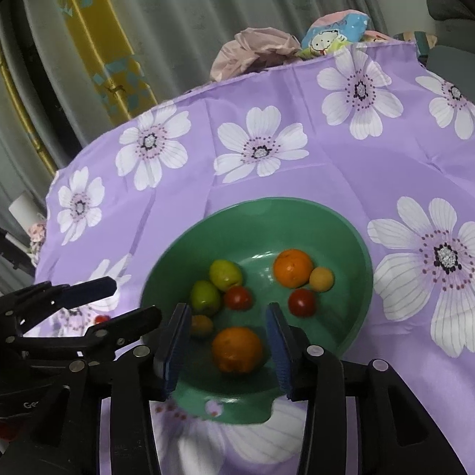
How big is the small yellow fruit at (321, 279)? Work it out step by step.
Actual size ≈ 2.6 cm
Edge pixels: (321, 266), (321, 292)
Size in pixels = 292 − 266 = 26 px
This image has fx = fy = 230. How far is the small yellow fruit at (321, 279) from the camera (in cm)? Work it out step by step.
Depth = focal length × actual size / size in pixels = 230 × 2.6 / 26 = 23.0 cm
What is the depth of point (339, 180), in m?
0.350
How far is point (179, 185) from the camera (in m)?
0.538
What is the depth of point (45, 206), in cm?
101.6
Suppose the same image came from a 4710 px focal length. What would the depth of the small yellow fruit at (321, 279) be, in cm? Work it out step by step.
Depth = focal length × actual size / size in pixels = 4710 × 2.6 / 26 = 471.0 cm
